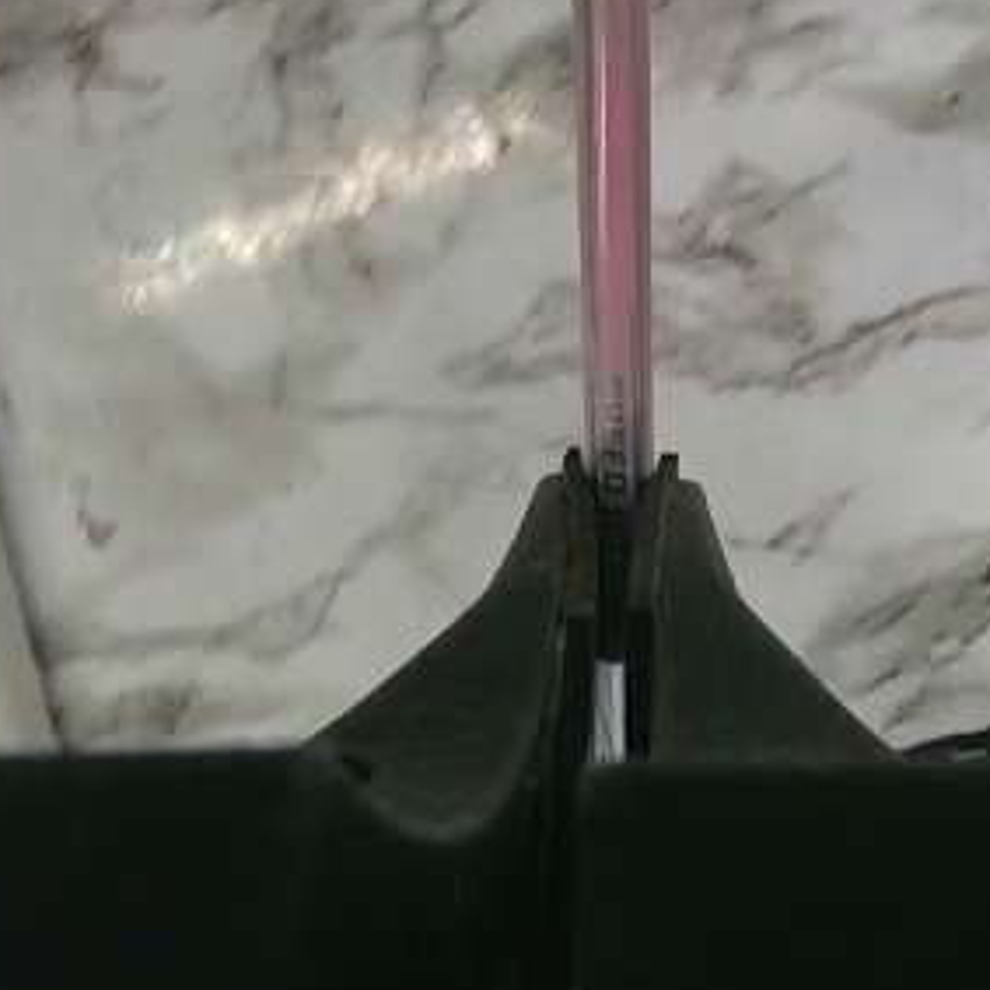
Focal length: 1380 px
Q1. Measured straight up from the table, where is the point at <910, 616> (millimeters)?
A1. approx. 0 mm

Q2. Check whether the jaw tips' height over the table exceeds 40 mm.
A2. yes

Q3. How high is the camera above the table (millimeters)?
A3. approx. 197 mm

